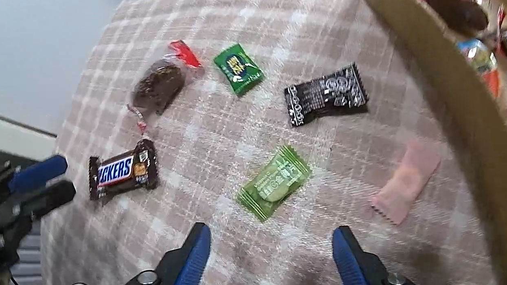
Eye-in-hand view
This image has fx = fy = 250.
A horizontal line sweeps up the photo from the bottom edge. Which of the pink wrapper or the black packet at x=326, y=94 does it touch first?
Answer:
the pink wrapper
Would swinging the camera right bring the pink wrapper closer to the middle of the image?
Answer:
yes
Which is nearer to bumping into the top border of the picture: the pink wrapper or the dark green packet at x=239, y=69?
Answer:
the dark green packet
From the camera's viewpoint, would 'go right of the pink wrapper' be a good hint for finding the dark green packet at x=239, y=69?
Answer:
no
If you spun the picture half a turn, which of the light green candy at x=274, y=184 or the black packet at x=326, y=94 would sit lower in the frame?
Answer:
the black packet
